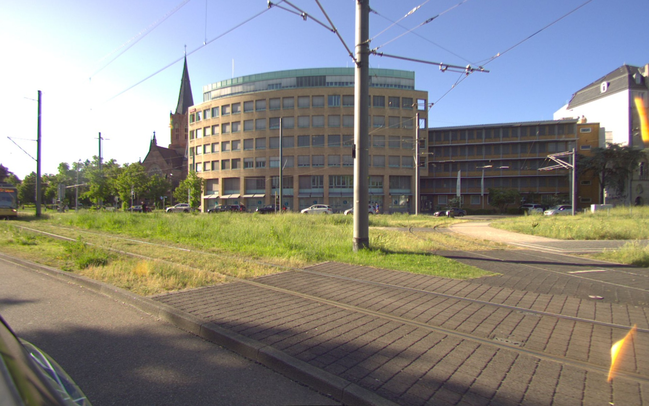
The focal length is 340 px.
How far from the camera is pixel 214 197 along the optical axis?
6768 centimetres

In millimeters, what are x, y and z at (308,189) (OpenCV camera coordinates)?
(-1994, -2158, 61401)

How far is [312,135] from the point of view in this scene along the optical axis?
6086cm

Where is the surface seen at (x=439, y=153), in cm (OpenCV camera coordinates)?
(2393, -928, 6716)

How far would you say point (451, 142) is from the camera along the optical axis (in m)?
66.6

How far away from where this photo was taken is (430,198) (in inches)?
2696

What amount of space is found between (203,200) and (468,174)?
5331cm

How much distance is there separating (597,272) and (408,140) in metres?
17.2

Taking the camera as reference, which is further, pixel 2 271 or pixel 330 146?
pixel 330 146

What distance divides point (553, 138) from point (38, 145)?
75.0 metres

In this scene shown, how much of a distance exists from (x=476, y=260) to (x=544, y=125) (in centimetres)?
6719

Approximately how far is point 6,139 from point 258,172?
3749 cm

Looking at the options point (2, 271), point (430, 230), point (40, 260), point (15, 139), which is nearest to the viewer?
point (2, 271)

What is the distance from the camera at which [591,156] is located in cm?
5320

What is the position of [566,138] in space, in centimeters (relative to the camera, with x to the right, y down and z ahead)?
(4350, -1083, 5946)

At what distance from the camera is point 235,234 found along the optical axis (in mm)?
12716

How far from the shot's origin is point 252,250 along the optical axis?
967 cm

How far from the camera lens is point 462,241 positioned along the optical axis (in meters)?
12.7

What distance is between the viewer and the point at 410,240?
12.8m

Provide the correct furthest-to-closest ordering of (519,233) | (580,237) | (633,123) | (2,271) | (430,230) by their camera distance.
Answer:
(633,123)
(430,230)
(519,233)
(580,237)
(2,271)

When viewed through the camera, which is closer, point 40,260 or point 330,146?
point 40,260

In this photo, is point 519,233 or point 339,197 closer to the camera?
point 519,233

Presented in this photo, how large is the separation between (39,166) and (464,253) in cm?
3642
